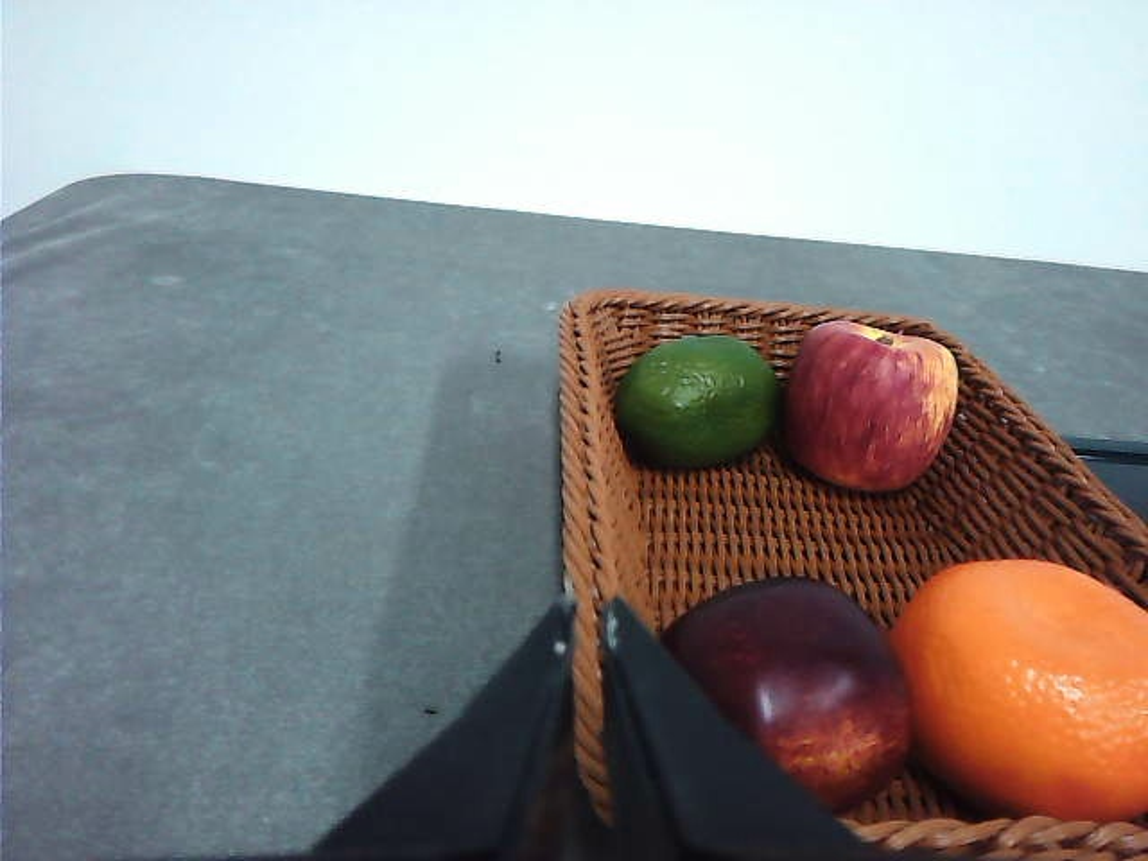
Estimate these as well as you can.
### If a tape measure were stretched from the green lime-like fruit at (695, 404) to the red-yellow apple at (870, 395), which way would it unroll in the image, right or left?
right

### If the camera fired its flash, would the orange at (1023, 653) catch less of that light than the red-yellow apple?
no

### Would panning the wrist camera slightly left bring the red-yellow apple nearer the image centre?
no

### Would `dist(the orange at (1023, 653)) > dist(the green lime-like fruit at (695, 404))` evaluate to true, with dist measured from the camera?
no

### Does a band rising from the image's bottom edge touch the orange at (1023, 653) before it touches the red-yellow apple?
yes

